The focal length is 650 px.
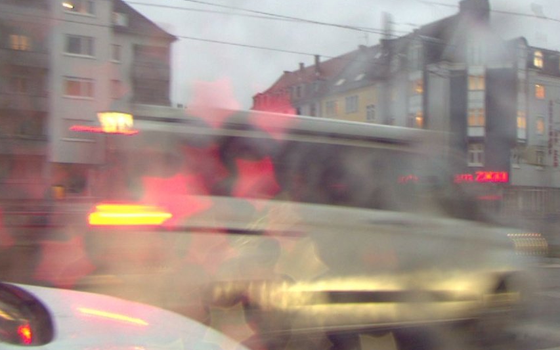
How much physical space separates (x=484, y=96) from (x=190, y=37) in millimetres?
57608

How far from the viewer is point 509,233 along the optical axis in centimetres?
657

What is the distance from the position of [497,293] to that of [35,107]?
3960 centimetres

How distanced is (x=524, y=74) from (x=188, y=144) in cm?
6207

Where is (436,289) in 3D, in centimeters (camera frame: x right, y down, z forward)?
(147, 103, 599)

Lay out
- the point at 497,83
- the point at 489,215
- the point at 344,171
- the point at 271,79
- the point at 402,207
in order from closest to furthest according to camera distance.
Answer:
the point at 271,79, the point at 344,171, the point at 402,207, the point at 489,215, the point at 497,83

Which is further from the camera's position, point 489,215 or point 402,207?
point 489,215

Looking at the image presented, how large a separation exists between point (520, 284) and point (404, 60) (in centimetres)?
5803

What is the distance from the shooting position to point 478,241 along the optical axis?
20.7 feet

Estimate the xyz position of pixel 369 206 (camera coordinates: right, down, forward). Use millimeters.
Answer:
(792, 267, 5646)

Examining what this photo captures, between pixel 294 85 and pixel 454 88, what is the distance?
2241 inches

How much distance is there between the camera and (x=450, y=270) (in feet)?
20.0

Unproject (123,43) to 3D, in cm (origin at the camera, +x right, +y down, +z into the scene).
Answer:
(-1225, -986, 5103)

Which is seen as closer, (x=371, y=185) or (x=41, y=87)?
(x=371, y=185)

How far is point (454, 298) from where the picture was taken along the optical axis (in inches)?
242

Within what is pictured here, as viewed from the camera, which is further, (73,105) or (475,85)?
(475,85)

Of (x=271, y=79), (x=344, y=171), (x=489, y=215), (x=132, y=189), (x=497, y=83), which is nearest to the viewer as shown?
(x=132, y=189)

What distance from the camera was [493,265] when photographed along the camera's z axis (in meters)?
6.39

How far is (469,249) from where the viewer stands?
6.24 metres

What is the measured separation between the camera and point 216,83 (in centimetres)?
502

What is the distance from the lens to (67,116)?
4209 centimetres

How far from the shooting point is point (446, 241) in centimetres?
610

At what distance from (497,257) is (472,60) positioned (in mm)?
55591
